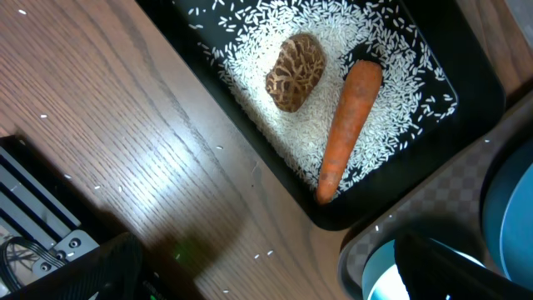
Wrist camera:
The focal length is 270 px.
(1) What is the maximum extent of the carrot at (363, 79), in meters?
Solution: It's 0.131 m long.
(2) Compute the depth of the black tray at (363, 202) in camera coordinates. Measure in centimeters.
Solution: Approximately 24.9 cm.
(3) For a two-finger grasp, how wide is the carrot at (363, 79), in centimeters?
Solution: Approximately 2.4 cm.
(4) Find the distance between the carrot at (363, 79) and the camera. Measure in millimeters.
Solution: The depth is 215 mm.
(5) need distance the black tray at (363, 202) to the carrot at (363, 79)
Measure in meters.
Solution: Close to 0.111 m.
